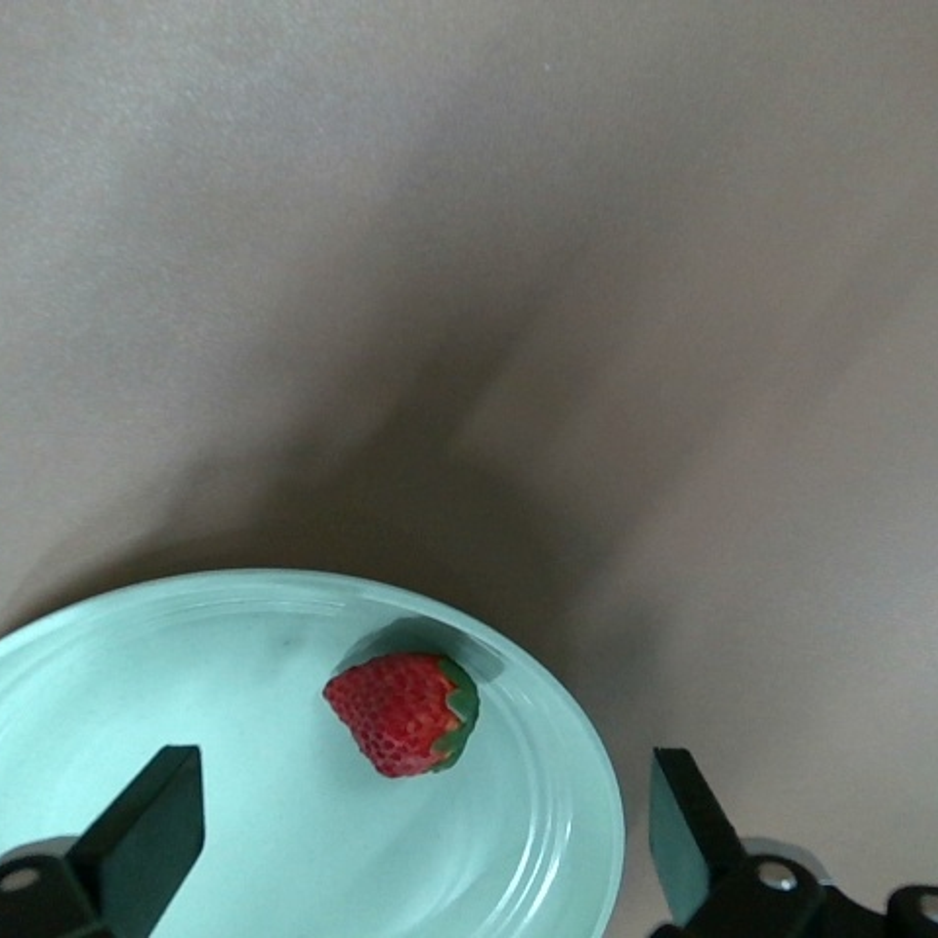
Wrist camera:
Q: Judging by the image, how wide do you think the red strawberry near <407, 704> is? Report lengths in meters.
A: Close to 0.031 meters.
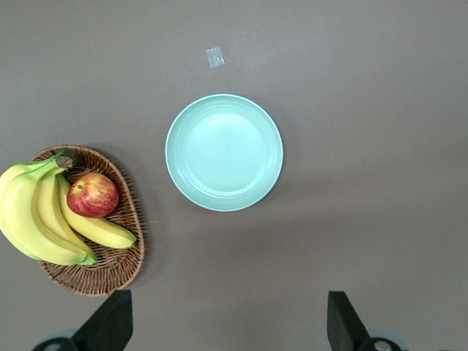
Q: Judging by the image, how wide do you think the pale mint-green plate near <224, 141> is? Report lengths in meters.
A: Close to 0.196 meters.
